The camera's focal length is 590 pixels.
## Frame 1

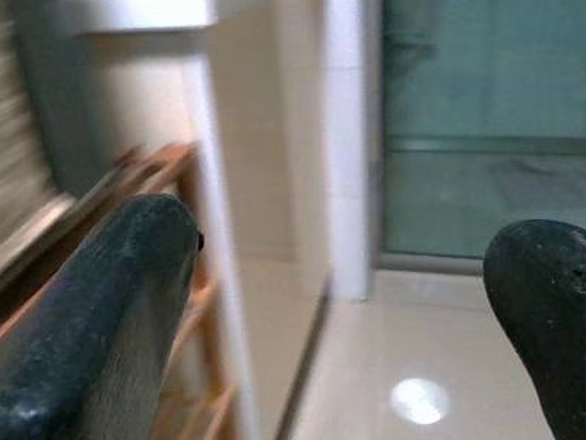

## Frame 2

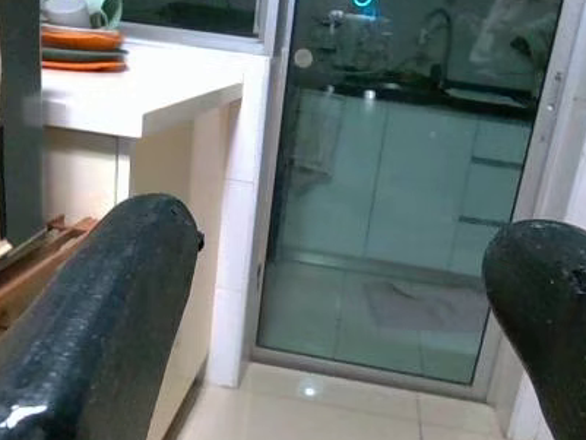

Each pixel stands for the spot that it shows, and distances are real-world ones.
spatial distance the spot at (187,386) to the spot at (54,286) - 1.206 meters
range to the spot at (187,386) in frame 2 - 1.214 meters
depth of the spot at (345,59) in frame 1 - 0.997 meters
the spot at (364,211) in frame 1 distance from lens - 1.115 meters
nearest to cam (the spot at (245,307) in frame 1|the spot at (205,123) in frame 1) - The spot at (205,123) in frame 1
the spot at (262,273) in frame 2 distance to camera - 1.369 meters
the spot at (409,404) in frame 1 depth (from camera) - 1.021 meters
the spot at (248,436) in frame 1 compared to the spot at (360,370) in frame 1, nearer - The spot at (248,436) in frame 1
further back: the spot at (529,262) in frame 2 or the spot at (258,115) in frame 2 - The spot at (258,115) in frame 2
